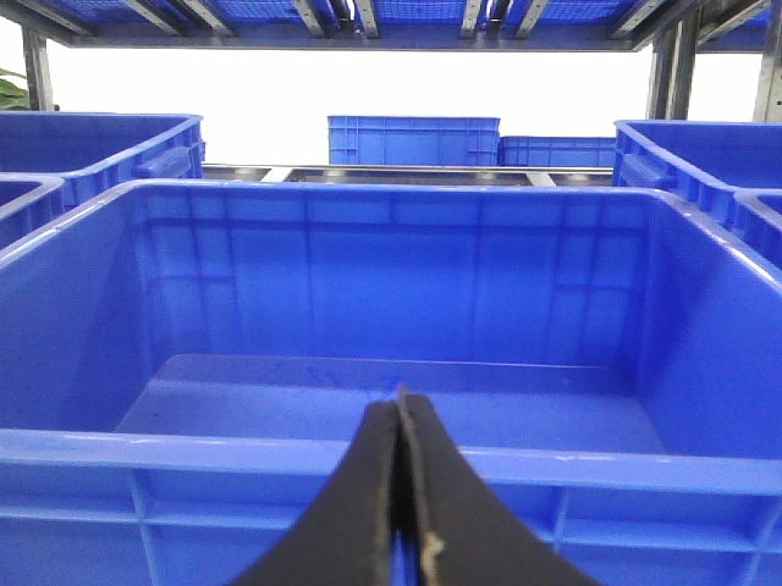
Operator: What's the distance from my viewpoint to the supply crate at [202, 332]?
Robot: Relative to the camera, the supply crate at [202, 332] sits at a depth of 53 centimeters.
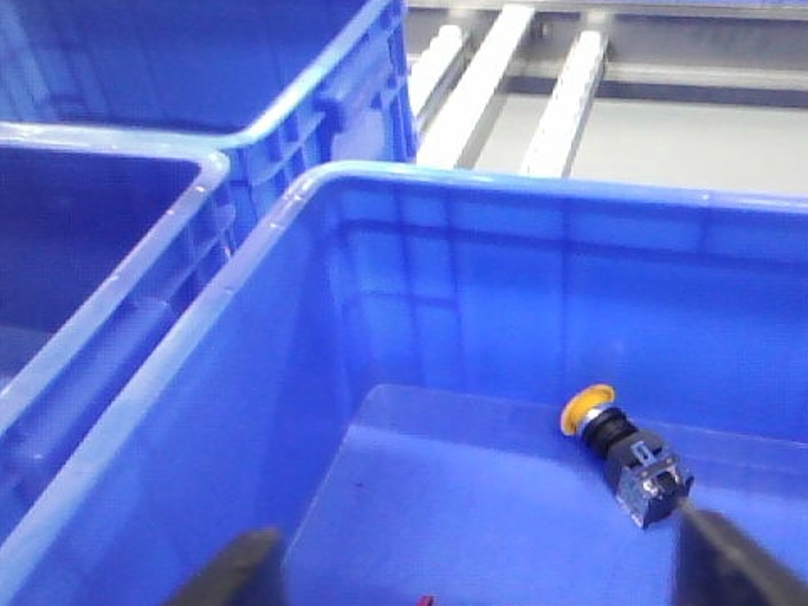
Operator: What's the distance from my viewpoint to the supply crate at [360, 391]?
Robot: Relative to the camera, the supply crate at [360, 391] sits at a depth of 53 centimeters.
